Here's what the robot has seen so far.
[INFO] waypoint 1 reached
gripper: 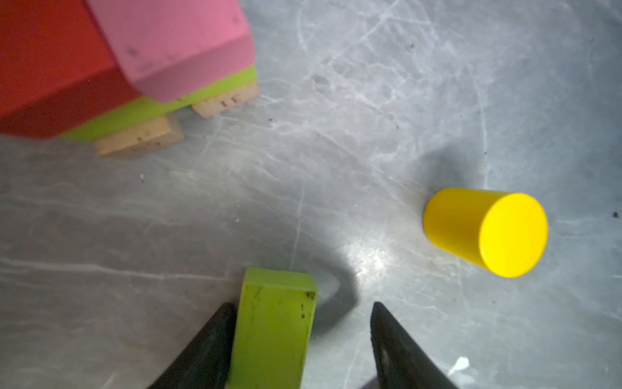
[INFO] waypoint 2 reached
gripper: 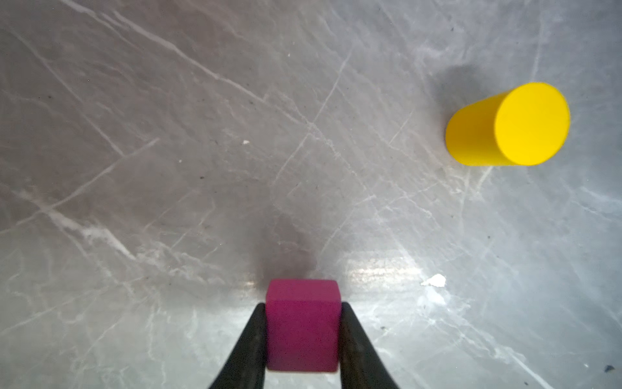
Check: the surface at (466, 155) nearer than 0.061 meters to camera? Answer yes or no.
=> no
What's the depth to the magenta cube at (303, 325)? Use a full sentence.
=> From where the picture was taken, the magenta cube at (303, 325) is about 0.084 meters away.
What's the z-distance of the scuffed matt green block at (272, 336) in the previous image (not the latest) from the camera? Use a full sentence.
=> The camera sees the scuffed matt green block at (272, 336) in the previous image (not the latest) at a depth of 0.085 meters.
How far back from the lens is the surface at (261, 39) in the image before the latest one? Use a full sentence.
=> The distance from the camera to the surface at (261, 39) in the image before the latest one is 0.091 meters.
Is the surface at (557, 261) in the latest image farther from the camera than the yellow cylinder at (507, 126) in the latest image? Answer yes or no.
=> yes
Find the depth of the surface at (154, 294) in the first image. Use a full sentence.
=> By my estimate, the surface at (154, 294) in the first image is 0.093 meters from the camera.
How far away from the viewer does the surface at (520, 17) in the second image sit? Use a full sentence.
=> The camera is separated from the surface at (520, 17) in the second image by 0.110 meters.
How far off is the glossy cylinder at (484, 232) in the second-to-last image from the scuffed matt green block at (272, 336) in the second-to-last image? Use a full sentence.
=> The estimated distance from the glossy cylinder at (484, 232) in the second-to-last image to the scuffed matt green block at (272, 336) in the second-to-last image is 0.087 meters.
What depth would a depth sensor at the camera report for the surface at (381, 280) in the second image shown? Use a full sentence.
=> The range from the camera to the surface at (381, 280) in the second image shown is 0.123 meters.
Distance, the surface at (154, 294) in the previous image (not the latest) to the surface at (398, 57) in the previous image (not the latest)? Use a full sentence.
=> The direct distance between the surface at (154, 294) in the previous image (not the latest) and the surface at (398, 57) in the previous image (not the latest) works out to 0.146 meters.
